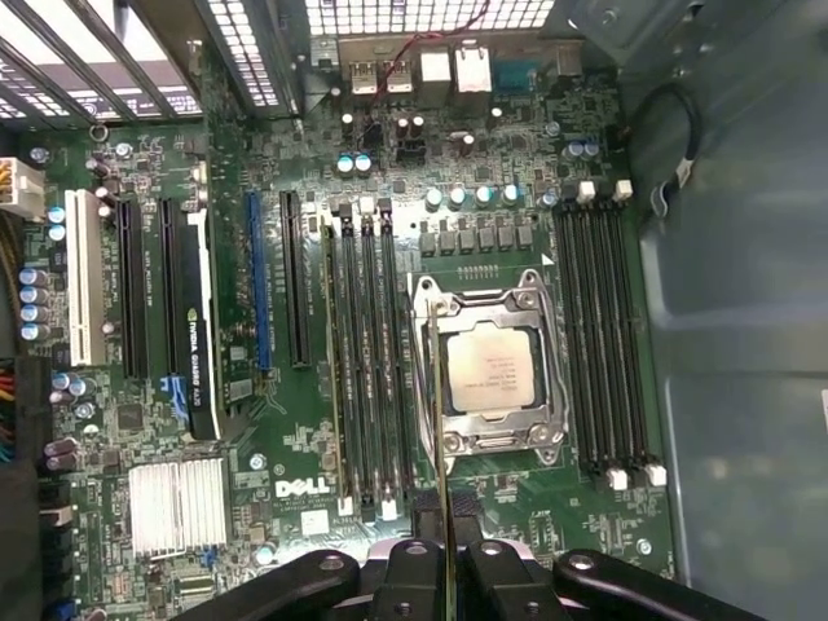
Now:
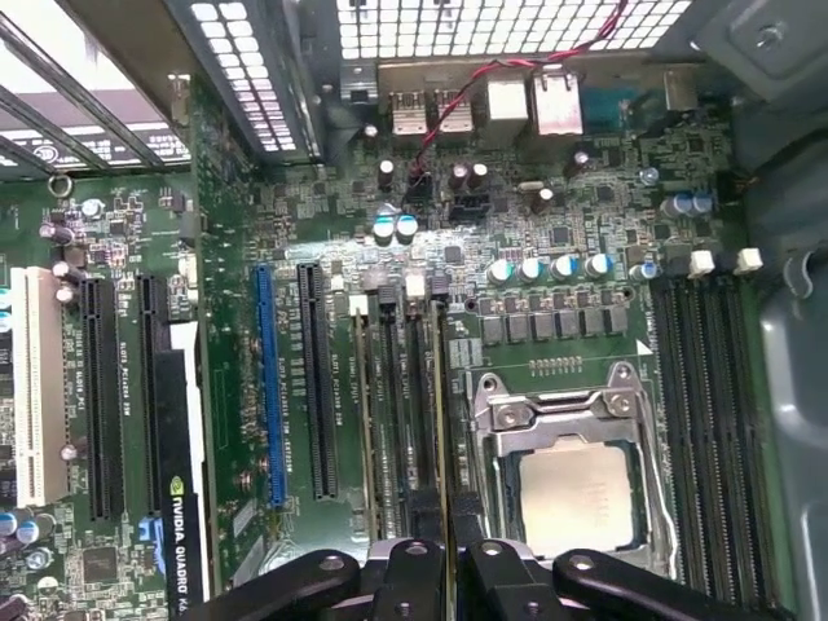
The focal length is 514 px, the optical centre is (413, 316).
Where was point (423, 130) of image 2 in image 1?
[374, 90]
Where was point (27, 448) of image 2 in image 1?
[78, 323]
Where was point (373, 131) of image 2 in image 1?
[337, 92]
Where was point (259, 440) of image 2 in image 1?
[249, 313]
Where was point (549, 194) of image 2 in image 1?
[471, 140]
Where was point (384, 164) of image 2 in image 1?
[345, 117]
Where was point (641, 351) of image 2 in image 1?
[545, 262]
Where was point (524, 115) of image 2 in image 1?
[448, 78]
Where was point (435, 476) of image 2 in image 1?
[383, 353]
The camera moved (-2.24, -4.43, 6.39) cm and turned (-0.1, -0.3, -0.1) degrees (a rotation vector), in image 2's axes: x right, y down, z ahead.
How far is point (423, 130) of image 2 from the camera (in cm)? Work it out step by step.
Match in image 1: (374, 90)
Lens distortion: small
With the camera's turn undone = (374, 90) rotated by (0.1, 0.3, 0.1) degrees = (377, 89)
Shift in x = 377 - 423 = -46 px
Pixels from centre = 377 - 413 = -36 px
Depth = (focal length * move right - pixels from centre * move ahead) / shift = (514 * (-2.24) - (-36) * 6.39) / (-46) = (-1151.36 - (-230.04)) / (-46) = -921.32 / (-46) = 20.0 cm
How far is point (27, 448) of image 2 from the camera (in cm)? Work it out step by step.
Match in image 1: (78, 323)
Lens distortion: small
With the camera's turn undone = (78, 323) rotated by (0.1, 0.3, 0.1) degrees = (82, 322)
Shift in y = 322 - 448 = -126 px
Pixels from centre = 322 - 316 = 6 px
Depth = (focal length * move down - pixels from centre * move ahead) / shift = (514 * (-4.43) - 6 * 6.39) / (-126) = (-2277.02 - 38.34) / (-126) = -2315.36 / (-126) = 18.4 cm
